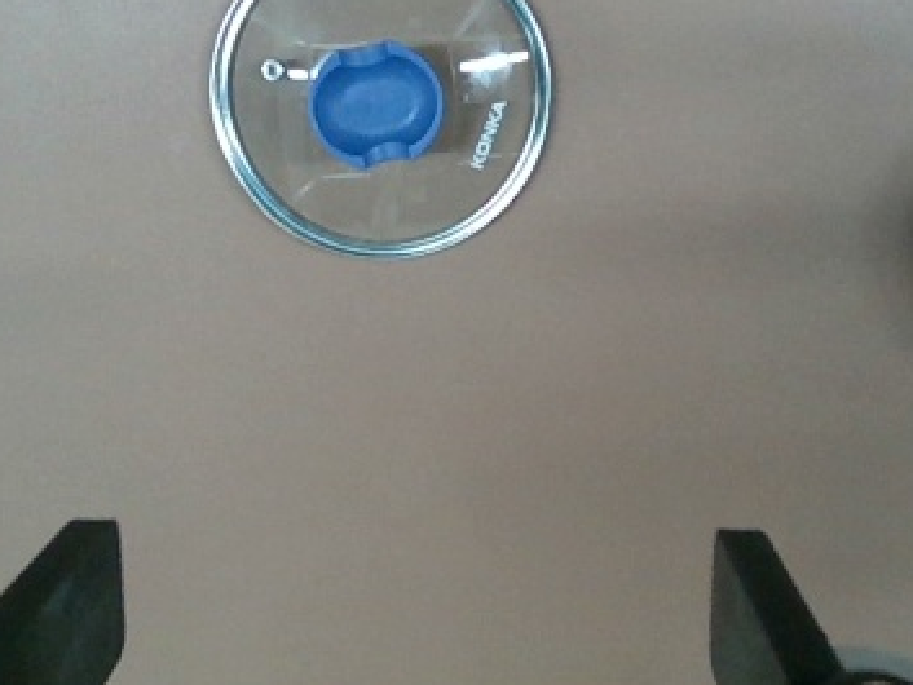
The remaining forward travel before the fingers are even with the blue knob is three hundred six millimetres.
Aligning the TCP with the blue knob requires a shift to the left.
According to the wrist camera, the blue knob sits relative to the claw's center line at eighty-eight millimetres up.
